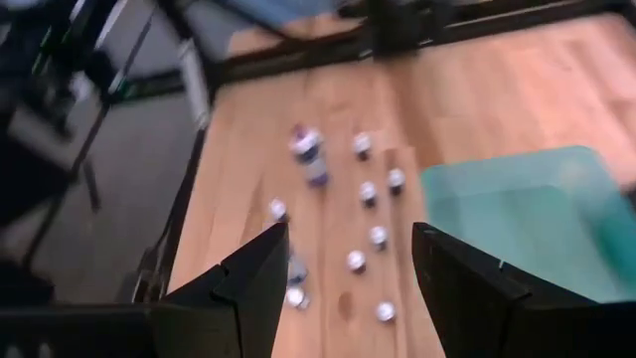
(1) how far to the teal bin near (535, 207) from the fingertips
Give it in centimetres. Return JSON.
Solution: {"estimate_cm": 38}
